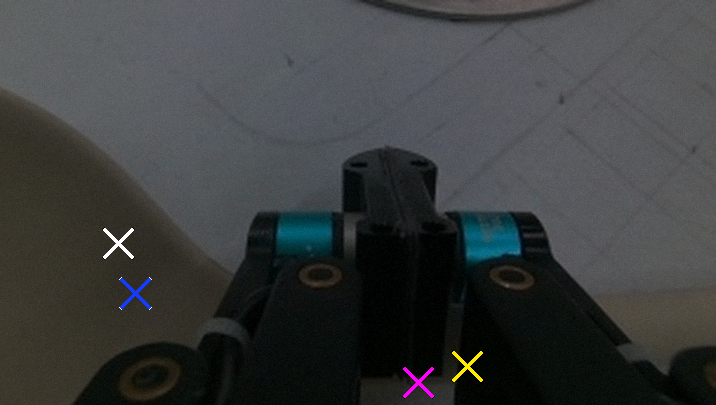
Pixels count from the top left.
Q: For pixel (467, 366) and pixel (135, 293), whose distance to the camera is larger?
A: Pixel (135, 293).
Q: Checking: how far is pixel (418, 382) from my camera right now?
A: 9.6 cm.
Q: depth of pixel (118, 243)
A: 9.8 cm.
